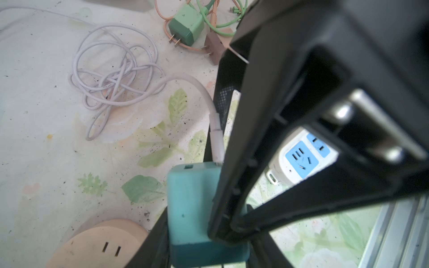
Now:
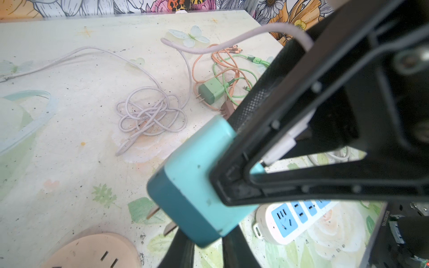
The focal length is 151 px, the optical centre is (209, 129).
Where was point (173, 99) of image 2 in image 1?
[141, 52]
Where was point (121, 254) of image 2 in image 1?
[122, 240]
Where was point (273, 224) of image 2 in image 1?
[289, 167]
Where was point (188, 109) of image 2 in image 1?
[164, 59]
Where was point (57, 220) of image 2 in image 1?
[52, 221]
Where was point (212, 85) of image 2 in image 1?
[185, 16]
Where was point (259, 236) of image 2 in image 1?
[274, 182]
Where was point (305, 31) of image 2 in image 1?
moved
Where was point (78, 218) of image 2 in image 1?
[73, 214]
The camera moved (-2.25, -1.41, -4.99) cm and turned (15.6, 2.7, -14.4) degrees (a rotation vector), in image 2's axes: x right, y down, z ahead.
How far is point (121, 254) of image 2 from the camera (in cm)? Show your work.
In image 1: (122, 240)
Lens distortion: small, but non-square pixels can throw off triangulation
Depth by eye ≈ 16.2 cm
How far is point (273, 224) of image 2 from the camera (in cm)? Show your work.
In image 1: (289, 167)
Lens distortion: small, but non-square pixels can throw off triangulation
Depth by eye ≈ 21.9 cm
